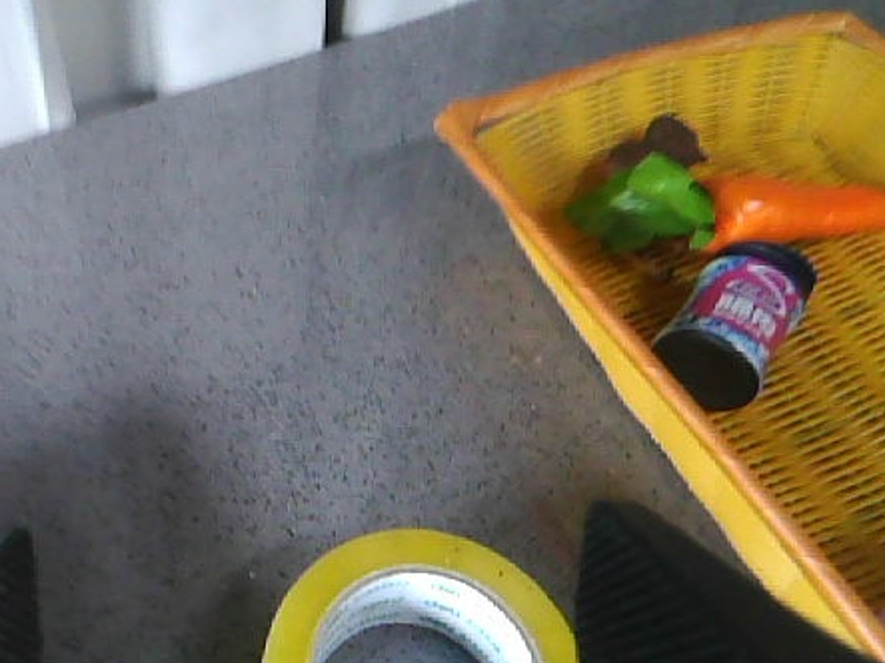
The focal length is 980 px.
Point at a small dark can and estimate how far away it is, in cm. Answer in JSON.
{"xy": [746, 306], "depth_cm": 44.0}
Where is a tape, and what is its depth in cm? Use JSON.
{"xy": [408, 576], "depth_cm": 35.2}
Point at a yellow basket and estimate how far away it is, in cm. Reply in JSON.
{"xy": [836, 482], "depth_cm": 43.6}
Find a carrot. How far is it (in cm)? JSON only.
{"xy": [756, 210], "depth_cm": 47.2}
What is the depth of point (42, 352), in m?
0.461
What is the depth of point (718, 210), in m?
0.477
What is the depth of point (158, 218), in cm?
51.7
